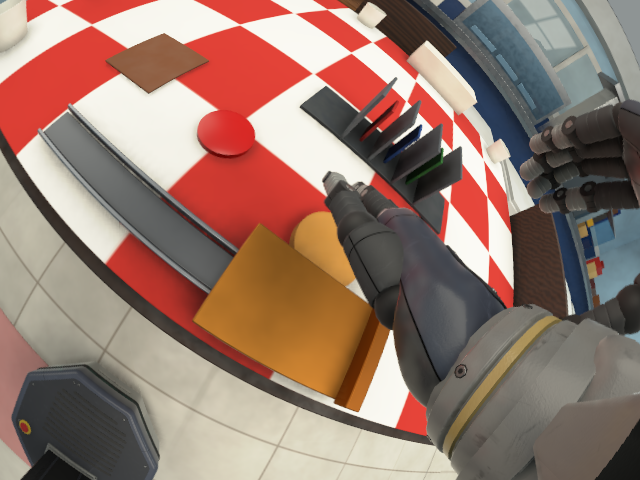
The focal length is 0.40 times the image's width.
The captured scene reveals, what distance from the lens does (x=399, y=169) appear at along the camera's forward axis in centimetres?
43.9

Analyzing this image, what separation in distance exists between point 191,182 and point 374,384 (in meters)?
0.346

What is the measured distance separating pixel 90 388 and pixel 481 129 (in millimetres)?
2350

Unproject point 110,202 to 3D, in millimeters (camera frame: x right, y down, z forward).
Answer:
(-218, -39, 202)

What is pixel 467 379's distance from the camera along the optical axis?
0.051 meters

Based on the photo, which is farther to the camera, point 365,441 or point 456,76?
point 365,441

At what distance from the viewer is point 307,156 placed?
1.203 ft

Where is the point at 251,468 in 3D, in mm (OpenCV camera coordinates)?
(-287, 959, 742)

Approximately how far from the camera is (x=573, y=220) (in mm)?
1690

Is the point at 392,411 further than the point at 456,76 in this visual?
No

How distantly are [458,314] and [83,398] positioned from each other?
34.88 inches

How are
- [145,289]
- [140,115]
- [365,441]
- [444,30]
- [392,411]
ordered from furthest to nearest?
[444,30]
[365,441]
[392,411]
[140,115]
[145,289]

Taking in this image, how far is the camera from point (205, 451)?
27.17 inches

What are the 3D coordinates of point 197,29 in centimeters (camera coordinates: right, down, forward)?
(-24.0, -41.2, 33.9)

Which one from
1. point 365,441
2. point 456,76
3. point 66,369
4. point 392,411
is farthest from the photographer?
point 365,441

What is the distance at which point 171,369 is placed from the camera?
2.486ft

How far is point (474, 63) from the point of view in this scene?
1425 millimetres

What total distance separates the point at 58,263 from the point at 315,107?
1.083 m

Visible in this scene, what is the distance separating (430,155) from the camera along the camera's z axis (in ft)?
1.187

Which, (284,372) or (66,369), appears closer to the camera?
(284,372)

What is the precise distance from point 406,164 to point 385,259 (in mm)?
376

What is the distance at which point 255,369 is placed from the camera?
0.239 metres

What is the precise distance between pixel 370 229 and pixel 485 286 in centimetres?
5.7
